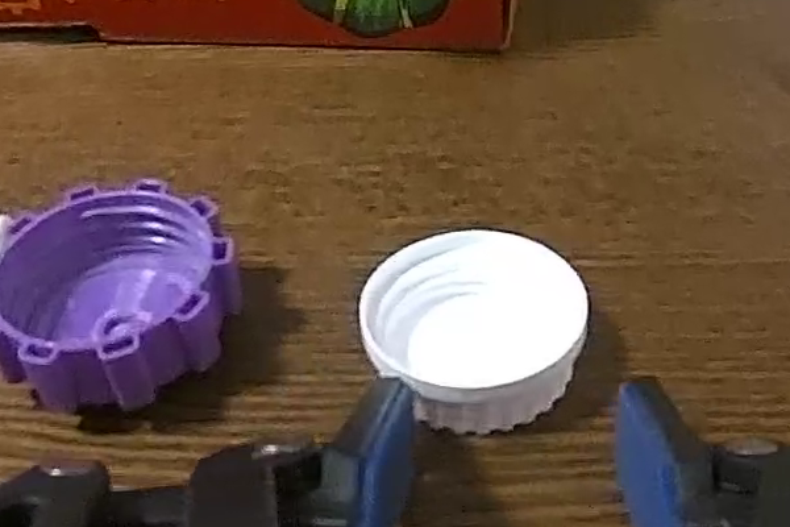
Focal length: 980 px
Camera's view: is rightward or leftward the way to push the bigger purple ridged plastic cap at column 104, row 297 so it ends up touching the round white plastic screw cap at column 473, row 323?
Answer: rightward
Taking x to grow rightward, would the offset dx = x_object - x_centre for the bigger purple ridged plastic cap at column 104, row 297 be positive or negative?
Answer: negative
